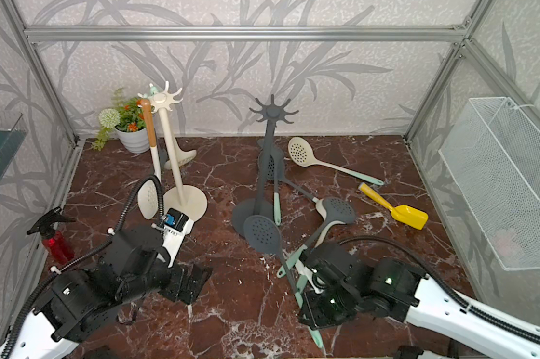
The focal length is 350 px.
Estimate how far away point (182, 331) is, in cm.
83.1
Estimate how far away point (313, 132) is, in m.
1.276
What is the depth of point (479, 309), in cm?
46.9
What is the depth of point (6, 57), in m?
0.917
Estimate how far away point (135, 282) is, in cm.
53.5
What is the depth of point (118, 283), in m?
0.488
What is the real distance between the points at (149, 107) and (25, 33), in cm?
48.3
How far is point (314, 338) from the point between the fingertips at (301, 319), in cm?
4.8
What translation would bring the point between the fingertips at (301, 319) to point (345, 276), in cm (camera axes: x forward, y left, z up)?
-16.5, -3.7, 14.0
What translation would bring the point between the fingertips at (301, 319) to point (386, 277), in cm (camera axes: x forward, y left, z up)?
-20.8, -8.3, 15.2
